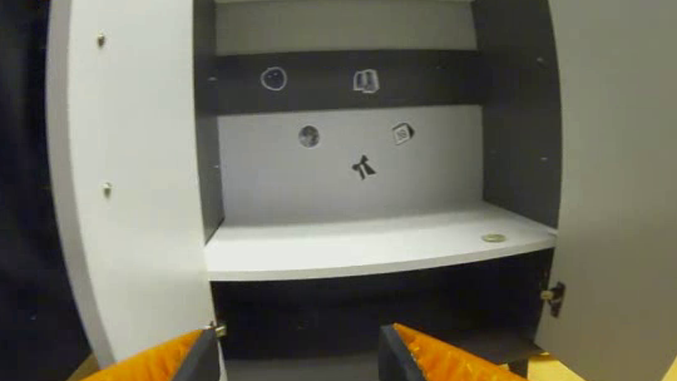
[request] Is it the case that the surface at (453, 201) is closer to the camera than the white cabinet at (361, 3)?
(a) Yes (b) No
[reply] (b) No
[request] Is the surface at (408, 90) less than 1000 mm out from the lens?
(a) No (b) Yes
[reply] (b) Yes
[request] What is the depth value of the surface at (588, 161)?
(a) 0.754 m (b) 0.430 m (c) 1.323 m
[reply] (b) 0.430 m
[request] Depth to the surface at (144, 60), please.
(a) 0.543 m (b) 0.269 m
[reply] (b) 0.269 m
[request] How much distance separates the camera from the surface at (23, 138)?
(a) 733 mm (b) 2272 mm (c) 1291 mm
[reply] (a) 733 mm
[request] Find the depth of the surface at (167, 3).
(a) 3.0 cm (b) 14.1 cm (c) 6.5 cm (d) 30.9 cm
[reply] (d) 30.9 cm
